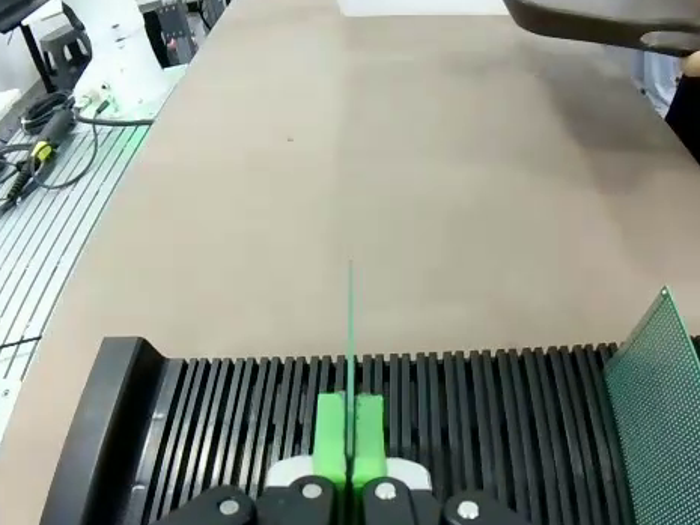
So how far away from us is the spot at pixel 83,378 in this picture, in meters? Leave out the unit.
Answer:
0.354
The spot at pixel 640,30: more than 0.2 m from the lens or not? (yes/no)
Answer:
yes
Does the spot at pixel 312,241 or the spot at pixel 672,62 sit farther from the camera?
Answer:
spot at pixel 672,62
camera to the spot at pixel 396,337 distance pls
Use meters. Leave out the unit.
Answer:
0.350
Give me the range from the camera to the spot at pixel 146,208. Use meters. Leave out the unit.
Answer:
0.497
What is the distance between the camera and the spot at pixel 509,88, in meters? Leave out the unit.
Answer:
0.582
